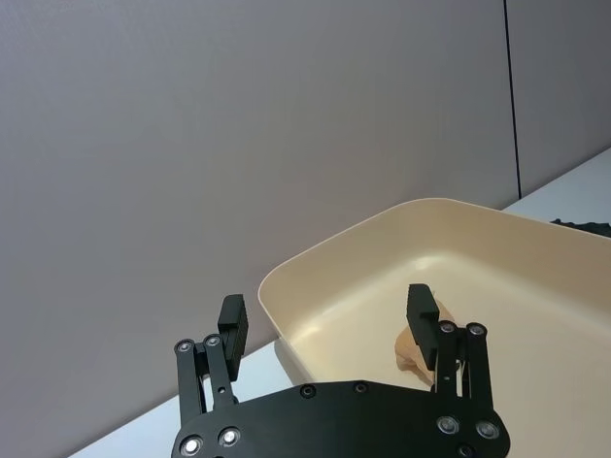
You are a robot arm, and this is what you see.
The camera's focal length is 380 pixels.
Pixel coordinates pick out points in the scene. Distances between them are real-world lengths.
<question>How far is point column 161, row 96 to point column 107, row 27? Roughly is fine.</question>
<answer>57 millimeters</answer>
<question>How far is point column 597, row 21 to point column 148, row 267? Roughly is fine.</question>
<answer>683 millimeters</answer>
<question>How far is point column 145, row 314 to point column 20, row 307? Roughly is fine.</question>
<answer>93 millimeters</answer>
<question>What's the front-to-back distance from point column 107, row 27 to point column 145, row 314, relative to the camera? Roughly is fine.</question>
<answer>72 millimeters</answer>
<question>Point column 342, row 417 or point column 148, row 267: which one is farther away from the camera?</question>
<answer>point column 148, row 267</answer>
